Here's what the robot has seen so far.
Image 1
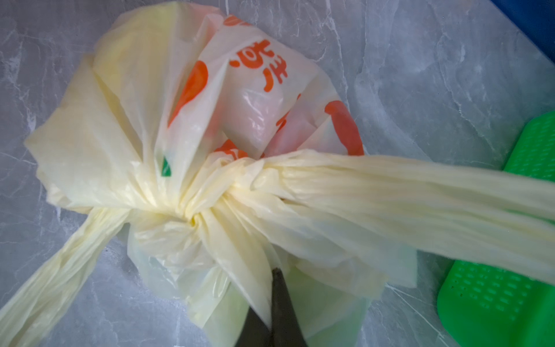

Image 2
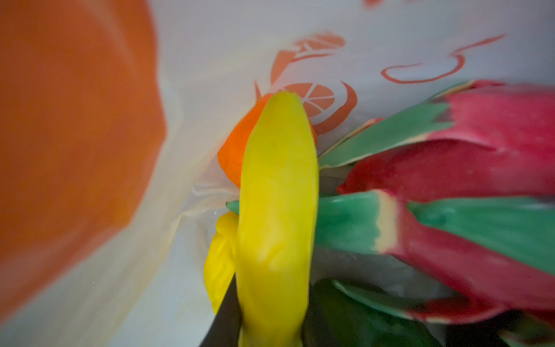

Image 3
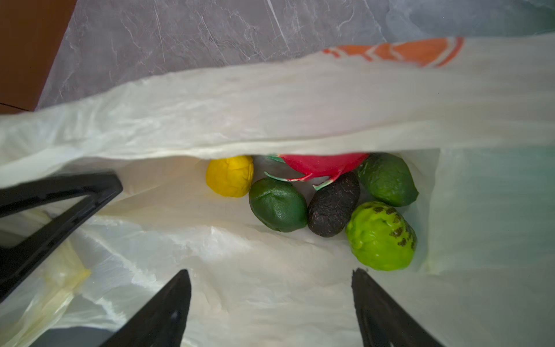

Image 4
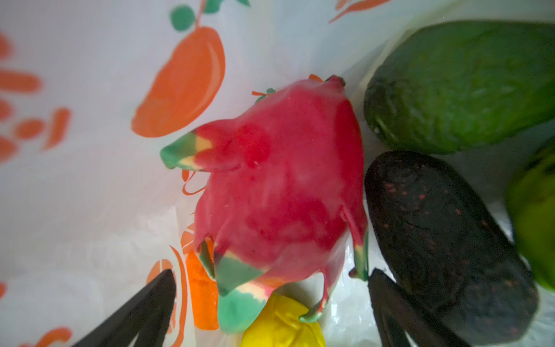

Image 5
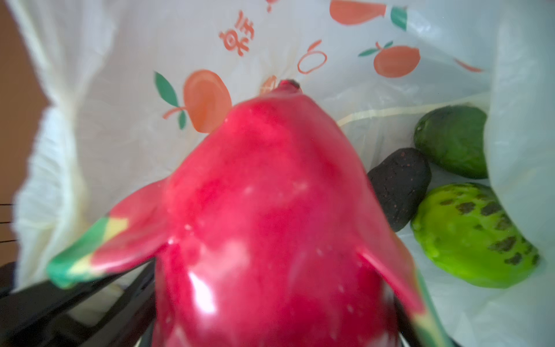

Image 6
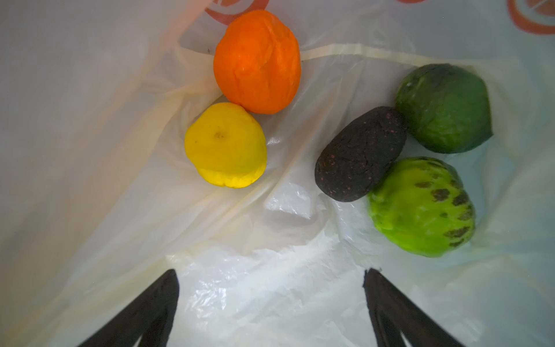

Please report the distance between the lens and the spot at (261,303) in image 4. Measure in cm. 11.4 cm.
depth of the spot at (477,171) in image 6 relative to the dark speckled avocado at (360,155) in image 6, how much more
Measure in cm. 3.6 cm.
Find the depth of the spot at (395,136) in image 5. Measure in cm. 22.9 cm.
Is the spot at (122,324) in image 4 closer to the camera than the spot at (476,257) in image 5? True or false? True.
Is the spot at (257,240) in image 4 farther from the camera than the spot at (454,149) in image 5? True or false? False.
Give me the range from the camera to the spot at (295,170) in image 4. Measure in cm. 8.5 cm.
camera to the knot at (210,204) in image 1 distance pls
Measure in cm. 8.0 cm.
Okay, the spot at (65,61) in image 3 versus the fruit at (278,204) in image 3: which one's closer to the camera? The fruit at (278,204) in image 3.
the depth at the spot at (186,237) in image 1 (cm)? 8.5 cm.
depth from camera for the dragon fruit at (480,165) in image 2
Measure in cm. 6.5 cm.
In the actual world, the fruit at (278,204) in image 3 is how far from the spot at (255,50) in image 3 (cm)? 25.4 cm.
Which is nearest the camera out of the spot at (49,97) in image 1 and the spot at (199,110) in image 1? The spot at (199,110) in image 1.
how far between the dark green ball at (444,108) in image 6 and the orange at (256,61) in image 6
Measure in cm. 14.8 cm.
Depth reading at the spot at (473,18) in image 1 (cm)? 28.1 cm.
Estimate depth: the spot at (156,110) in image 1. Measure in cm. 8.8 cm.
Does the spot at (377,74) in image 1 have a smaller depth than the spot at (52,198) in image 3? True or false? False.
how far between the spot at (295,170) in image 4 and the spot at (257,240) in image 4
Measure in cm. 3.3 cm.
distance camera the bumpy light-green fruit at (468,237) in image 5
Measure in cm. 14.1 cm.
